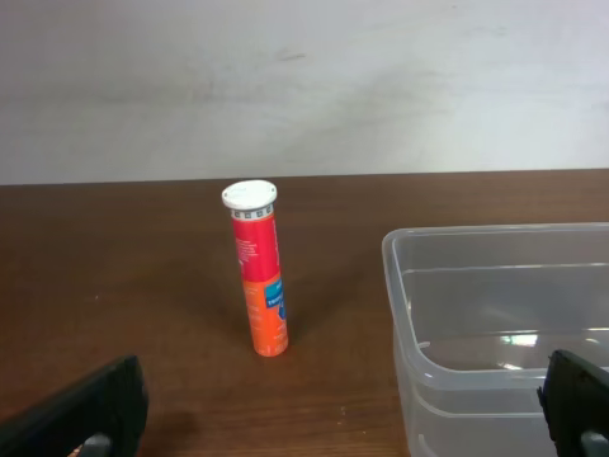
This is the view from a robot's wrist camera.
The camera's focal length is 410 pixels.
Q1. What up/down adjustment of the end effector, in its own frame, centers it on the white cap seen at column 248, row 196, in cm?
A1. Down 2.4 cm.

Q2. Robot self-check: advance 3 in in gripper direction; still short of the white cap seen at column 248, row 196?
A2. Yes.

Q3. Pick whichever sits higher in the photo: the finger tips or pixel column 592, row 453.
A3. The finger tips.

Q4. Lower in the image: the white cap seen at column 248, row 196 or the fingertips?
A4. The fingertips.

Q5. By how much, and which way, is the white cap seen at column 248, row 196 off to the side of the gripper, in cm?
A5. Left 6.4 cm.

